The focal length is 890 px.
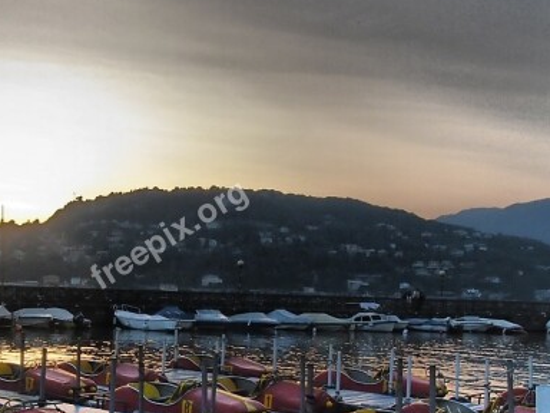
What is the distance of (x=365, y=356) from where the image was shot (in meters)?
69.4

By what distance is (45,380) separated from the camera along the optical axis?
3076 cm

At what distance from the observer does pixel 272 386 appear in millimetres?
29932

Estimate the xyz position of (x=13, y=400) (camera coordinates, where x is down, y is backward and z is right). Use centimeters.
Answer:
(661, -2952, -890)

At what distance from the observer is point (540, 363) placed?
65.9 metres

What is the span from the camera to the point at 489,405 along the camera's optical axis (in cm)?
2838

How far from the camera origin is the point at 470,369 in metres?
59.8

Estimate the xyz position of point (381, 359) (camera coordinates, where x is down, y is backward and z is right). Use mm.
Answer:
(11508, -67224, 8000)

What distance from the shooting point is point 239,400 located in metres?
25.5

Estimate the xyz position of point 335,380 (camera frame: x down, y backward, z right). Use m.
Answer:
(6.99, -35.65, 2.44)

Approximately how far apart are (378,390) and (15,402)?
14.7m

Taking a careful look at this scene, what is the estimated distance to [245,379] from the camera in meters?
32.8

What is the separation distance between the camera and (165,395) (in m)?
28.9
